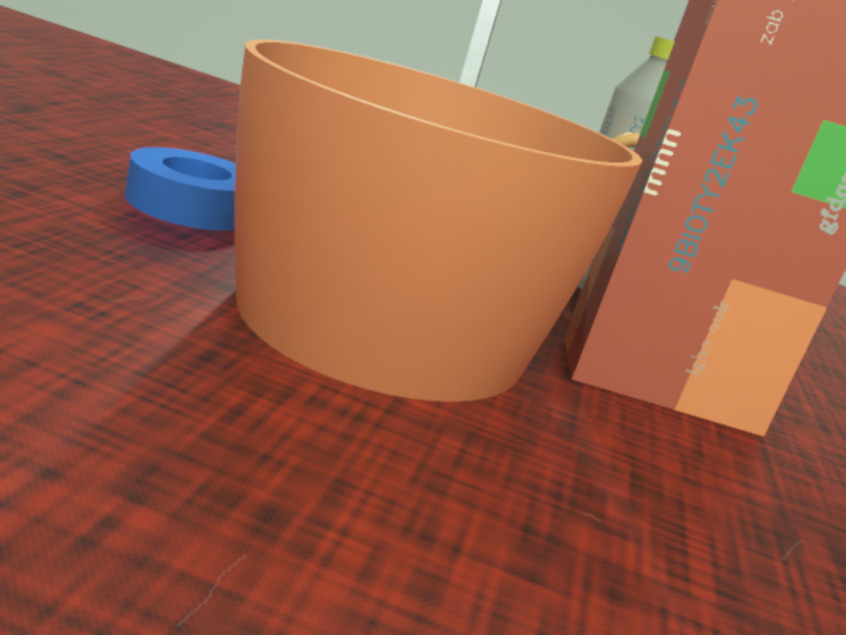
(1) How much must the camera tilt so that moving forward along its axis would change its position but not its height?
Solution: 21 degrees
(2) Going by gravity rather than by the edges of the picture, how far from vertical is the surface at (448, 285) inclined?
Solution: 10 degrees
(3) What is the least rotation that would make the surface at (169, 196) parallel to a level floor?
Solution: 90 degrees
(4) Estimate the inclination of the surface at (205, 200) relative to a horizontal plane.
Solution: 90 degrees
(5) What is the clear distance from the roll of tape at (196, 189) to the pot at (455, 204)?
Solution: 3.8cm
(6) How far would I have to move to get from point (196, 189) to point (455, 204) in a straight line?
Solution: 16.8cm
